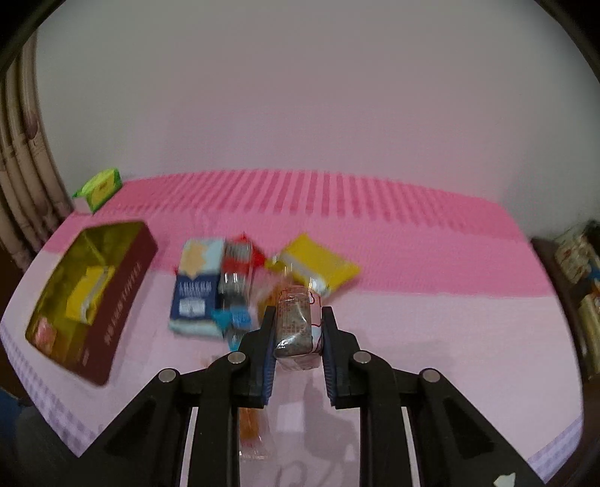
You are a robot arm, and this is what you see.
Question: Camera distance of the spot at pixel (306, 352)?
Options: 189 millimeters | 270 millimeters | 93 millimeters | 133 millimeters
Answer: 93 millimeters

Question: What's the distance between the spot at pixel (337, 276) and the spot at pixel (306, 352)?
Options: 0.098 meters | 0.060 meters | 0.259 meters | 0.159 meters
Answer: 0.159 meters

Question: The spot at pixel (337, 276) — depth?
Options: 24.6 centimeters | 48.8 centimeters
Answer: 24.6 centimeters

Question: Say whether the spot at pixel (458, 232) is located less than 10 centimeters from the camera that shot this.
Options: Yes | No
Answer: No

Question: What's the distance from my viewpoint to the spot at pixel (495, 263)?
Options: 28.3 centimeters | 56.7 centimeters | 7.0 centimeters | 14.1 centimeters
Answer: 28.3 centimeters

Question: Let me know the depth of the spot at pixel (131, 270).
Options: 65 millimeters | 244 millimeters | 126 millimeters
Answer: 244 millimeters

